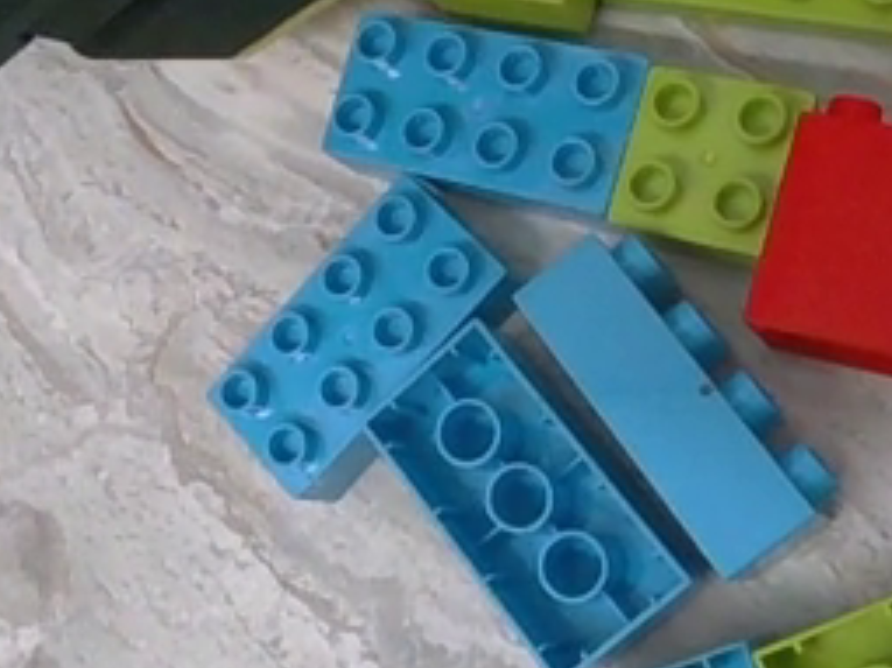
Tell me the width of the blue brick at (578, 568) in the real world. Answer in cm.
3.0 centimetres.
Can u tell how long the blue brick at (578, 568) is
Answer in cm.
6.5 centimetres.
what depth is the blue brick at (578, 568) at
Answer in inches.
10.0 inches.
